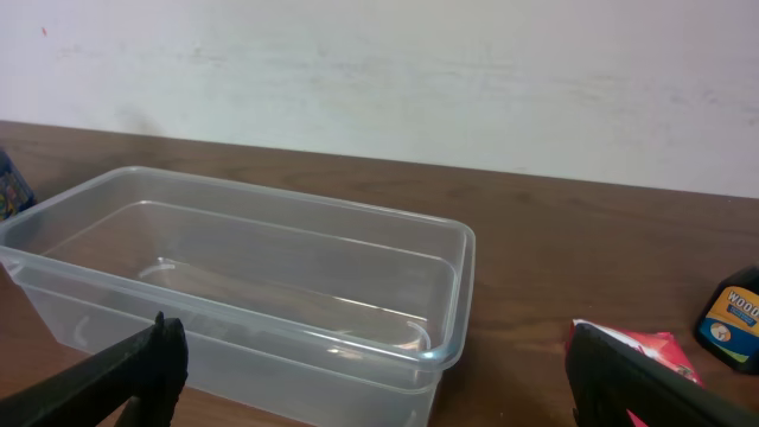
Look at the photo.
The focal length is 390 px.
(1) Hey, are your fingertips off to the right of the small bottle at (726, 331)?
[A] No
[B] Yes
Solution: A
(2) In the picture, would the container at (314, 285) be moved right or left to get to the small bottle?
[A] right
[B] left
Solution: A
(3) Hey, if I nudge the gripper 3 inches forward, are the fingertips going to end up past the small bottle?
[A] No
[B] Yes
Solution: A
